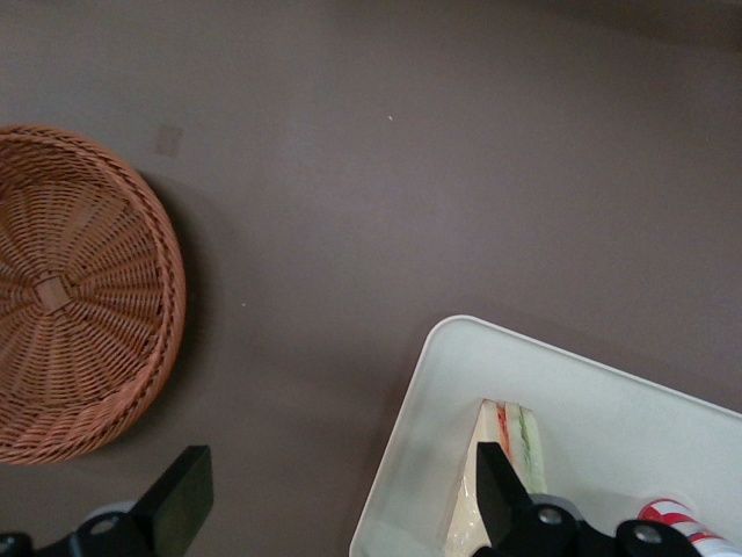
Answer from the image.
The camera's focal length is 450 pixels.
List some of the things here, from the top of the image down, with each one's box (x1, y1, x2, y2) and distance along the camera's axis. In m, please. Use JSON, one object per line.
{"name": "brown wicker basket", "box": [0, 126, 186, 463], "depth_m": 0.426}
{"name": "white plastic tray", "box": [350, 317, 742, 557], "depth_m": 0.394}
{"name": "wrapped sandwich", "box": [444, 400, 546, 557], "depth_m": 0.387}

